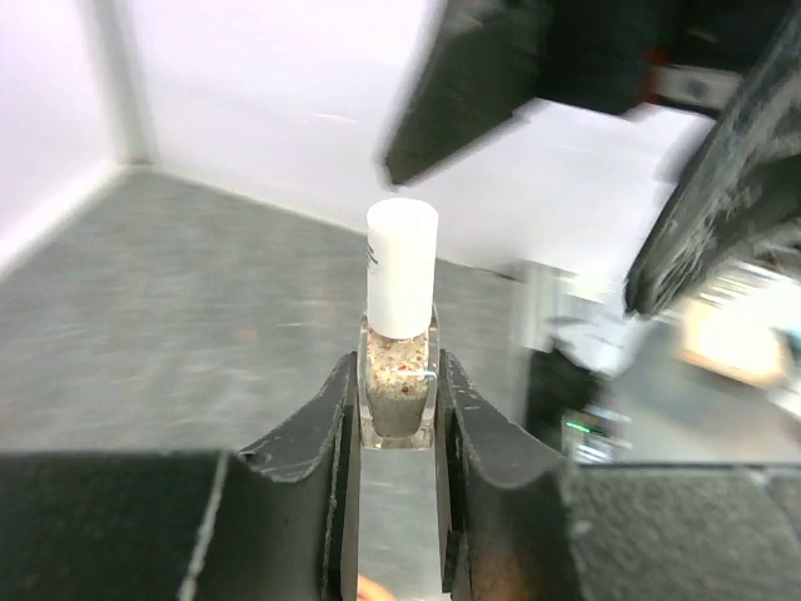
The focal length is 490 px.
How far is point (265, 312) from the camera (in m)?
0.69
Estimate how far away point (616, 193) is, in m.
0.76
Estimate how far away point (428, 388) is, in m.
0.12
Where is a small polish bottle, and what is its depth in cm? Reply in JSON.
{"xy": [398, 337], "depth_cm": 11.8}
